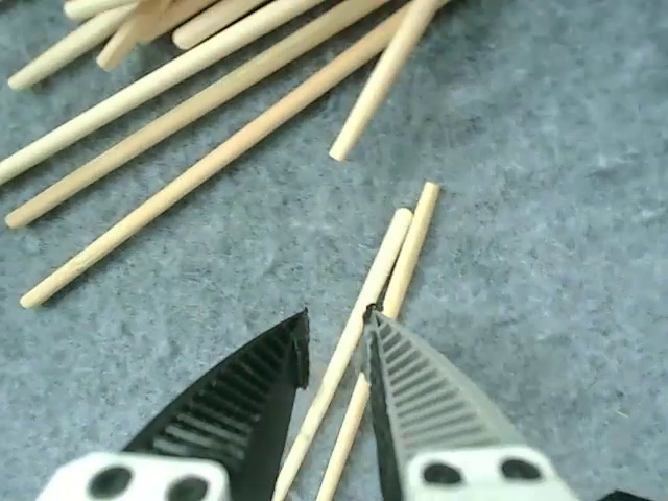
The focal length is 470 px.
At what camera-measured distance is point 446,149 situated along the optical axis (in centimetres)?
14.0

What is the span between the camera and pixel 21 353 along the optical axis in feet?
0.603

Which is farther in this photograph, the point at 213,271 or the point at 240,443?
the point at 213,271

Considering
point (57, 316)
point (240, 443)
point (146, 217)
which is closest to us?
point (240, 443)

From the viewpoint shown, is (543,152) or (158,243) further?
(158,243)

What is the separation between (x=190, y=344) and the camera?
0.173 m

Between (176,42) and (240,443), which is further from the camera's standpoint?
(176,42)

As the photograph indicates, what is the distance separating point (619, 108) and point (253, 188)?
10.9 cm

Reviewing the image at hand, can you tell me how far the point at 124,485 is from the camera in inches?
2.82

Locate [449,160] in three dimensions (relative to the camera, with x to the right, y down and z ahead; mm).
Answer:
(34, -27, 141)

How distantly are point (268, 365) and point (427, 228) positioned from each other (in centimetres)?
6.9

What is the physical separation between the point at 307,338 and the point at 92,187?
9.1cm

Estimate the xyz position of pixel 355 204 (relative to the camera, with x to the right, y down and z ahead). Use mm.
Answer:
(7, -14, 148)

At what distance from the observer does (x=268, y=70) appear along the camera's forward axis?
0.136 metres

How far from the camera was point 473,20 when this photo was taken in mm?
128

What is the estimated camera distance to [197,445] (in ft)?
0.274

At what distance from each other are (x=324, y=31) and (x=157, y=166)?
6.7cm

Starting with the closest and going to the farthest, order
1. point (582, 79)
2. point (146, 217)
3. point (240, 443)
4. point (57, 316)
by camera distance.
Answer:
1. point (240, 443)
2. point (582, 79)
3. point (146, 217)
4. point (57, 316)

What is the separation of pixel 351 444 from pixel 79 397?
108mm

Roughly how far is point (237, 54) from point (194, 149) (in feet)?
0.104

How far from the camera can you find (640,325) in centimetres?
15.0

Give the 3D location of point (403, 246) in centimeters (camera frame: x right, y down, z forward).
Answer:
(2.2, -0.1, 15.0)

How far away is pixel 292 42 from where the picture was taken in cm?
13.1
